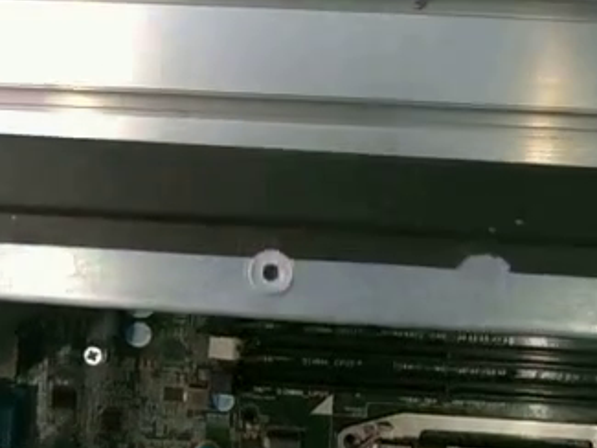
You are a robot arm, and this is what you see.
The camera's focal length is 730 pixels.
Input: Give me the range from the camera to the surface at (311, 393). Measure in mm. A rough figure will do. Answer in JSON.
Output: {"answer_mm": 231}
Input: Is the surface at (158, 357) nearer to the point the photo was taken from than the surface at (551, 318)? Answer in JSON.
Output: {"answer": false}
Input: Which is nearer to us in this shot, the surface at (179, 390) or the surface at (177, 169)? Answer in JSON.
Output: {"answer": "surface at (177, 169)"}
Input: distance from the surface at (158, 357) to the surface at (101, 426)? Measure in mm. A rough figure will do. Answer in JSON.
Output: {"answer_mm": 29}
